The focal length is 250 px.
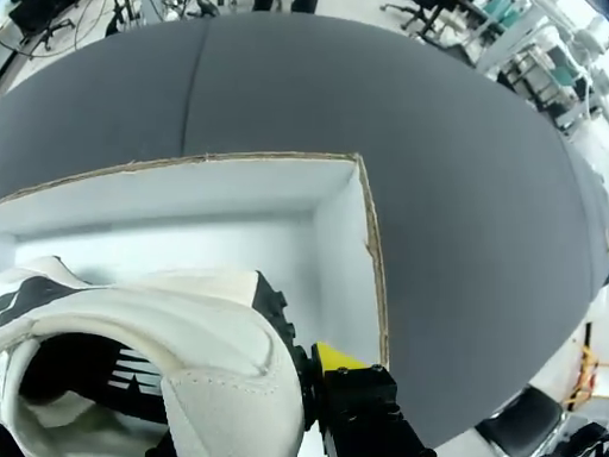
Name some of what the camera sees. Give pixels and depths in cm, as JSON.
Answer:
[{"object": "white sneaker", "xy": [150, 351], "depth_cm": 5.9}]

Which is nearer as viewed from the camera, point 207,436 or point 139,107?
point 207,436

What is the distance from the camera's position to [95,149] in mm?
202

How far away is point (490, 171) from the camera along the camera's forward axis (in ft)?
1.05

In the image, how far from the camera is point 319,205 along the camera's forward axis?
0.20 meters

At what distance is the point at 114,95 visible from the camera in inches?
8.76

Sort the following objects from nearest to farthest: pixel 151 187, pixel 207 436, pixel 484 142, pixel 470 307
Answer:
pixel 207 436
pixel 151 187
pixel 470 307
pixel 484 142

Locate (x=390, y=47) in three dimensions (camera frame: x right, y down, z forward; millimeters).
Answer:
(157, -331, 347)

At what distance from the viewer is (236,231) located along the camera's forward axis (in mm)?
212

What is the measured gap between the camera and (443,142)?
0.30m

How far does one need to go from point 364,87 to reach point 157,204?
28.8cm

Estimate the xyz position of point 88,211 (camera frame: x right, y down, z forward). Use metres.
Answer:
(-0.173, -0.019, 0.147)

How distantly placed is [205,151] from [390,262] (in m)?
0.21

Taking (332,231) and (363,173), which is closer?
(363,173)

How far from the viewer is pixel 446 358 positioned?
227mm

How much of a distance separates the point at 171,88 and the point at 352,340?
0.32m

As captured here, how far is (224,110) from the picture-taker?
0.24m
